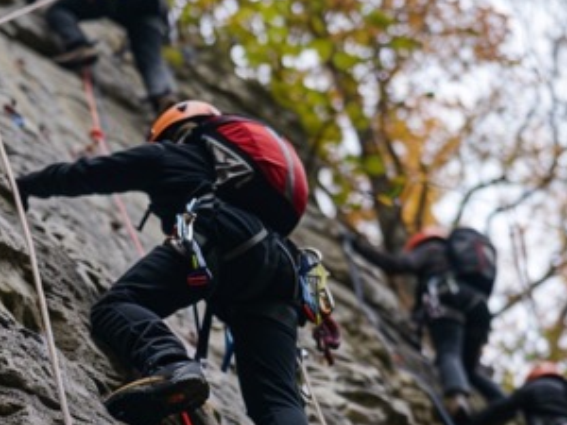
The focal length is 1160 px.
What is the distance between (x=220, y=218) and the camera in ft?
16.3

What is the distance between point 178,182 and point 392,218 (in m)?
8.77

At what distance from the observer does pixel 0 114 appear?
713 cm

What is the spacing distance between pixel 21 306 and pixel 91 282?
794mm

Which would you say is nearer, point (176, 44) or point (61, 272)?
point (61, 272)

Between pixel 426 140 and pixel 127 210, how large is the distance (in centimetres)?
1131

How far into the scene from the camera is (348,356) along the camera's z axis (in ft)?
28.2

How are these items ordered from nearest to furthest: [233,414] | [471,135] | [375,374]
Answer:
[233,414]
[375,374]
[471,135]

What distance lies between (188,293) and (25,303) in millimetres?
698

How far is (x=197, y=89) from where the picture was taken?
38.8 ft

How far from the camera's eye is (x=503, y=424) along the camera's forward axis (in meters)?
9.20

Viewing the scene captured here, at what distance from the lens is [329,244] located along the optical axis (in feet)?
35.3

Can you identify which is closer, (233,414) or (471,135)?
(233,414)

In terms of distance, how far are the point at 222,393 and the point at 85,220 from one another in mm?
1414

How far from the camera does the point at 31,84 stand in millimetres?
8455

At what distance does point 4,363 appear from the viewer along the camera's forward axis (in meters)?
4.02

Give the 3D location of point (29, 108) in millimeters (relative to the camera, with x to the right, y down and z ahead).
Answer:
(-1732, -709, 7838)

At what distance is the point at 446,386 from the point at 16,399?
5954mm

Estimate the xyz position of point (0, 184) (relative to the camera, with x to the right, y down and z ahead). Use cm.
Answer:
(-144, -15, 582)

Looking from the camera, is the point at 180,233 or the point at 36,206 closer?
the point at 180,233

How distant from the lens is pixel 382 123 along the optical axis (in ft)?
47.8

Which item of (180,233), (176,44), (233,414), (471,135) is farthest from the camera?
(471,135)

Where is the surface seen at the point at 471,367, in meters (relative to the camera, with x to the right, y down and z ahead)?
(1.65, 1.36, 10.19)
